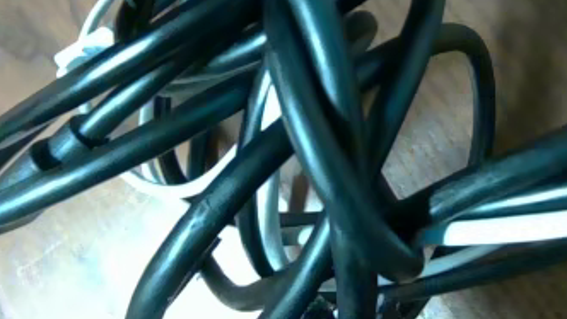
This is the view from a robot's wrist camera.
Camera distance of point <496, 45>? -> That's 12.6cm.
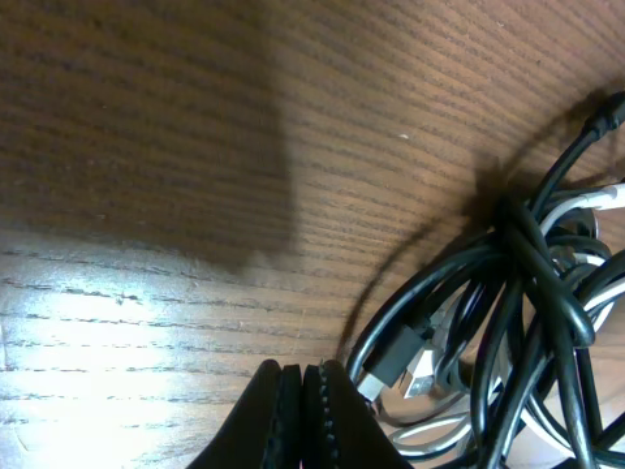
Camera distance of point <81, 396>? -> That's 10.2cm.
